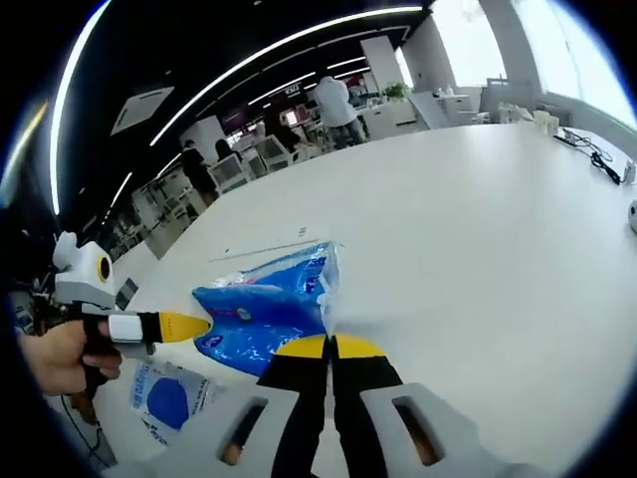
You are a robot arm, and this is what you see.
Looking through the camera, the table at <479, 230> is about 0.22 metres away.
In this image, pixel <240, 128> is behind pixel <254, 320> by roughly 2.71 metres.
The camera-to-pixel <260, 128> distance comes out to 2.91 metres.
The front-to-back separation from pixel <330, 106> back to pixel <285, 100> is 0.60 metres.
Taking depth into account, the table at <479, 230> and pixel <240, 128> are 3.59 metres apart.
